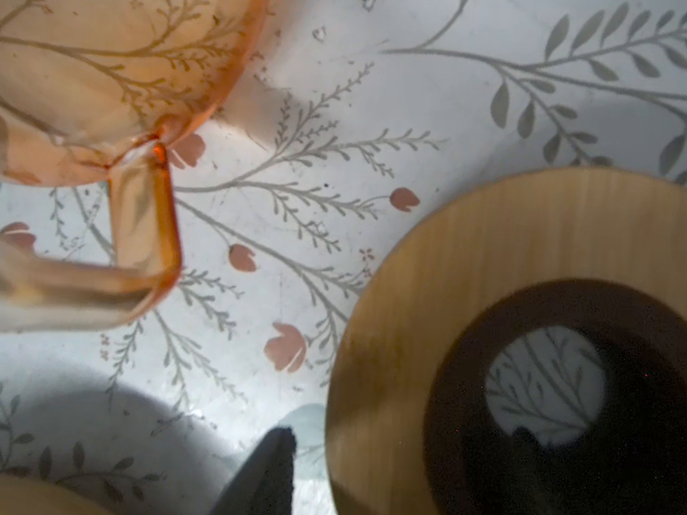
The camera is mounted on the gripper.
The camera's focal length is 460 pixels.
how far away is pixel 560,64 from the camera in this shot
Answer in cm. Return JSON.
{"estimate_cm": 10.2}
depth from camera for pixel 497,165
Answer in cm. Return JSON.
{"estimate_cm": 10.9}
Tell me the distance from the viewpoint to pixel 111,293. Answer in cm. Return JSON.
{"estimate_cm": 7.1}
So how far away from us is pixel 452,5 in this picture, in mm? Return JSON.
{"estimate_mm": 105}
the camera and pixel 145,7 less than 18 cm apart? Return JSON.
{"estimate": true}
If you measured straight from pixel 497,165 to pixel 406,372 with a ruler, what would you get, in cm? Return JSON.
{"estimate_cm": 5.2}
